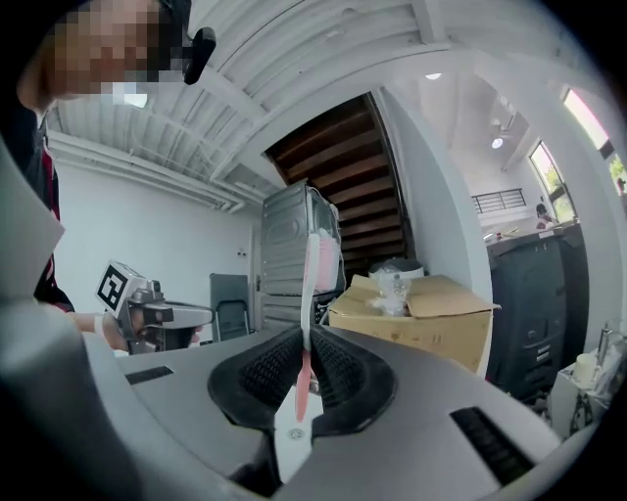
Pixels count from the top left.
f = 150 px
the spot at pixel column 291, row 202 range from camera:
43.4 in
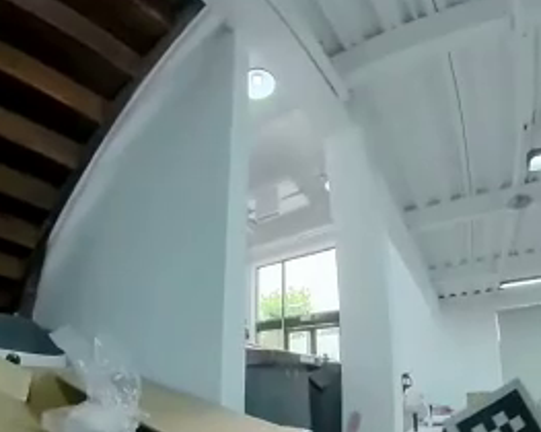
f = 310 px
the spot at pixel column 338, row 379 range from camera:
60.5 in
